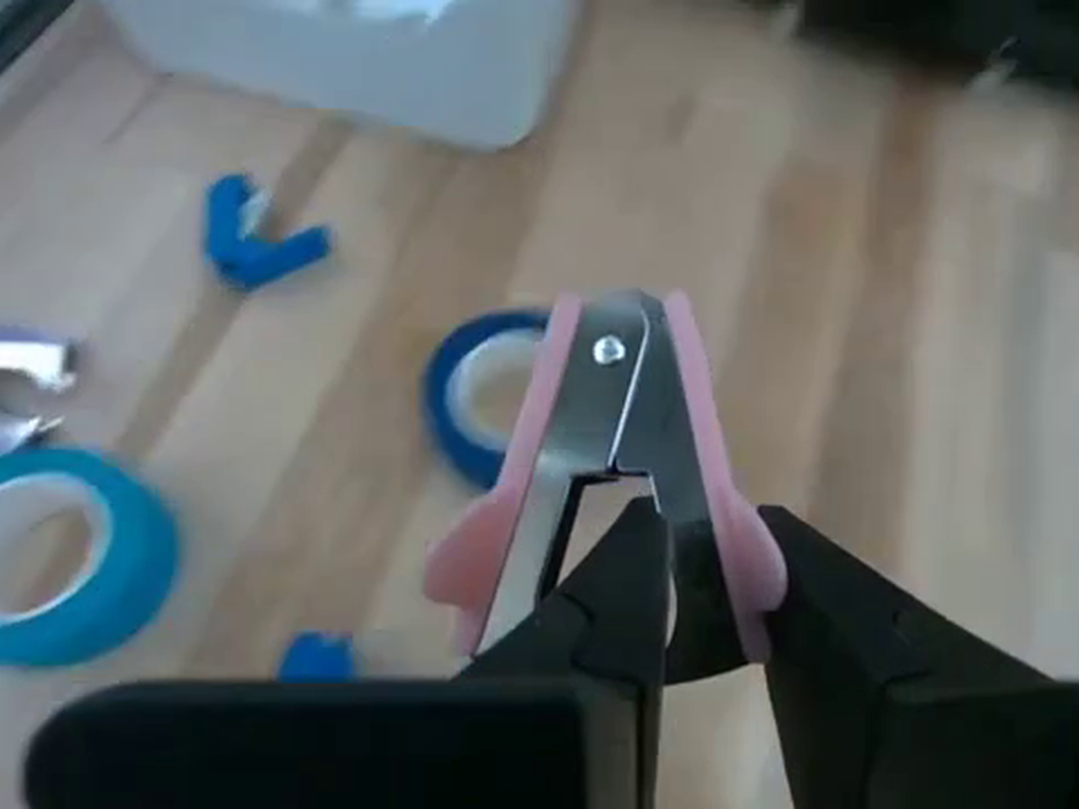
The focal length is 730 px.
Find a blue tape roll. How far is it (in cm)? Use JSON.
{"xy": [14, 491], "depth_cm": 21.1}
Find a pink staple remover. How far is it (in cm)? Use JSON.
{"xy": [619, 419], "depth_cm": 10.5}
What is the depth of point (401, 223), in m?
0.296
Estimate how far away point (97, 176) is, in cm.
28.8
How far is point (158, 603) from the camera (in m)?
0.223
